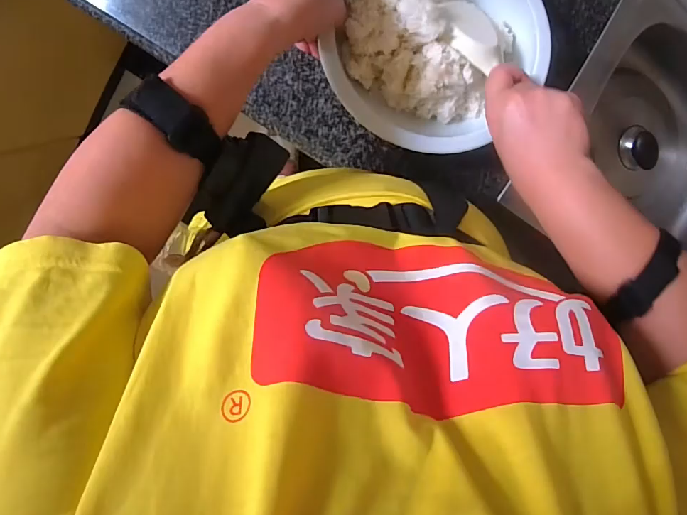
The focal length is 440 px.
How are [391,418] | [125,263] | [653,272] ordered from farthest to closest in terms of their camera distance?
1. [653,272]
2. [125,263]
3. [391,418]

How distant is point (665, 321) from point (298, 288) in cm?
24.2

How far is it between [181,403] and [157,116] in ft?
0.514

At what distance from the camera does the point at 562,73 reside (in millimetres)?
409

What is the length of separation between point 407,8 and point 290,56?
144mm

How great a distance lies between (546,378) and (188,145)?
0.225 meters

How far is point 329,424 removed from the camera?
0.515ft

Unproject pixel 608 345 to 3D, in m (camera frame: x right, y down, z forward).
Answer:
(0.132, 0.049, 0.191)

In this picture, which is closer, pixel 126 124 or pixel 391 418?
pixel 391 418

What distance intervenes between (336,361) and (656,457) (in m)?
0.159

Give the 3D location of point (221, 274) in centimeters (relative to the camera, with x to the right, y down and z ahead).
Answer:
(-5.5, 0.9, 19.4)

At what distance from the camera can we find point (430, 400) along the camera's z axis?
18.6cm

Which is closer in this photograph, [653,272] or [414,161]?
[653,272]

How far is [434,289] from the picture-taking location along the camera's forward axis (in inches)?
9.11

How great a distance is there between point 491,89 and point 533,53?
0.286 ft

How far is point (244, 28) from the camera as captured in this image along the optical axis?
244mm

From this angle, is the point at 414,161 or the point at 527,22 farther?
the point at 414,161

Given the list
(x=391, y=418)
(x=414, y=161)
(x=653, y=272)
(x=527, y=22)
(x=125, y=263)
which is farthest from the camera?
(x=414, y=161)

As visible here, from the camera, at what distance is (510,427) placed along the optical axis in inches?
6.37

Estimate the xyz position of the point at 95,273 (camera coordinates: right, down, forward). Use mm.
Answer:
(-123, 12, 192)

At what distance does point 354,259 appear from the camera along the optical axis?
234 millimetres

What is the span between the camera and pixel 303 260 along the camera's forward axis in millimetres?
211

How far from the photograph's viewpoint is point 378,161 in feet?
1.478
